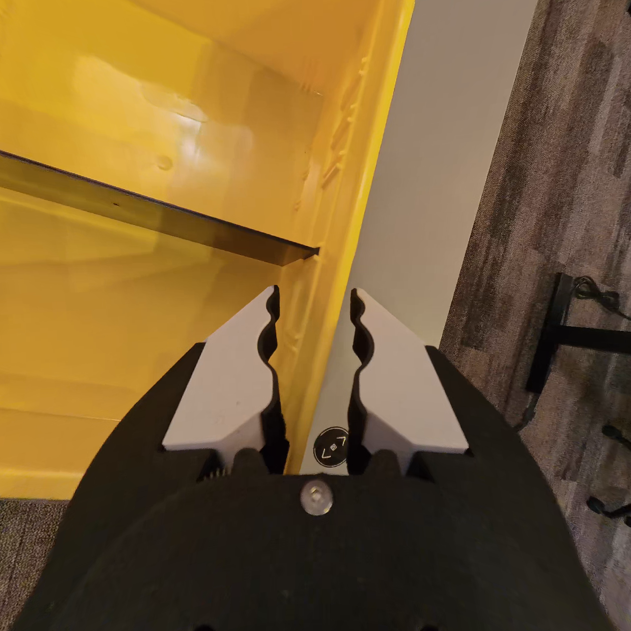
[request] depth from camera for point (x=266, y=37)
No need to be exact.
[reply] approx. 17 cm
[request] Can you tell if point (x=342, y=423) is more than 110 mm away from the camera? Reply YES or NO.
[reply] YES
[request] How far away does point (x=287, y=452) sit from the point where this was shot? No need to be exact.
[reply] approx. 13 cm
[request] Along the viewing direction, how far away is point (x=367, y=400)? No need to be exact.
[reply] approx. 7 cm
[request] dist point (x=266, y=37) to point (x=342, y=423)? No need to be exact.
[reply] approx. 28 cm
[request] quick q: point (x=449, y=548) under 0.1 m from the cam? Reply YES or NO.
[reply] YES
